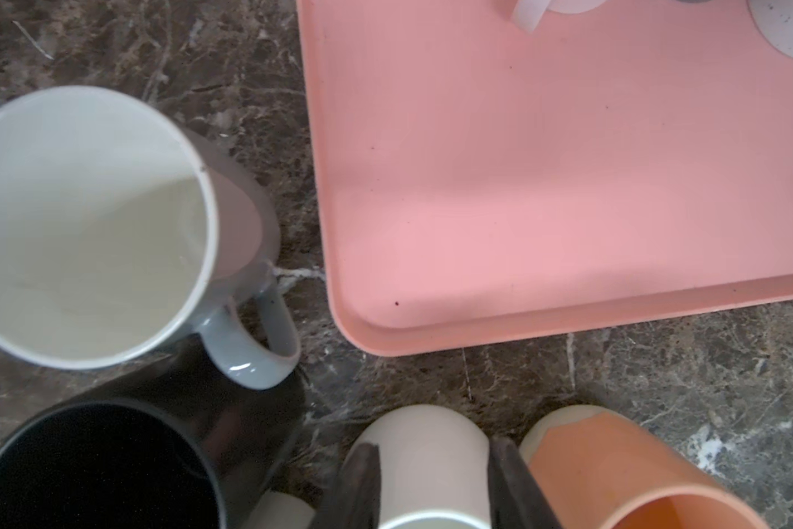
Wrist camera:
Q1. In a mirror-image copy of this photo, is the white mug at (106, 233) to the left or right of the orange cup?
A1. right

Q2. Suppose the white mug is pushed on its right side, camera view. Does it slide toward the orange cup?
A2. no

Q3. Panning which way, right or left, would bring the pink tray at (619, 168) through the centre of the view before it exits?
A3. right

